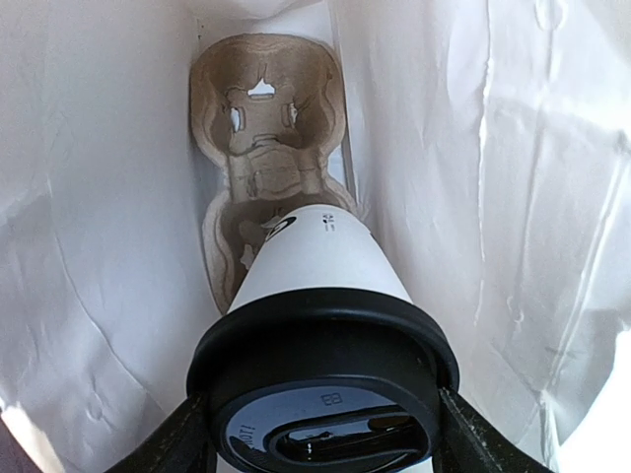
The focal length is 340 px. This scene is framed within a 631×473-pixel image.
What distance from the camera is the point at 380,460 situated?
90 mm

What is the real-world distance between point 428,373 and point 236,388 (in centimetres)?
5.1

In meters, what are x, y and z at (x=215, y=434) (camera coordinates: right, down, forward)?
(-0.029, 0.056, 0.079)

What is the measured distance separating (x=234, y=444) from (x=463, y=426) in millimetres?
64

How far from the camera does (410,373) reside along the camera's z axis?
78 mm

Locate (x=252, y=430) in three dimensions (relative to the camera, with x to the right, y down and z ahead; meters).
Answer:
(-0.019, 0.054, 0.080)

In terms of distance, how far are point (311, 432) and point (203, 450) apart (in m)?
0.033

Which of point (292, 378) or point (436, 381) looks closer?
point (292, 378)

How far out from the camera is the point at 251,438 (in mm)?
82

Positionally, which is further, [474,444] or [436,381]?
[436,381]

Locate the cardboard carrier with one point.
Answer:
[261,129]

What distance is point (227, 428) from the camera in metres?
0.078

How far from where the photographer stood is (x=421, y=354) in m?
0.087

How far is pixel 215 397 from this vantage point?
0.079 m

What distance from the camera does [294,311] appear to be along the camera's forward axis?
80mm

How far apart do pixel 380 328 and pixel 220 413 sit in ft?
0.156

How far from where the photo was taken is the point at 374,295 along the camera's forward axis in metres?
0.086

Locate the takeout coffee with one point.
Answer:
(320,260)
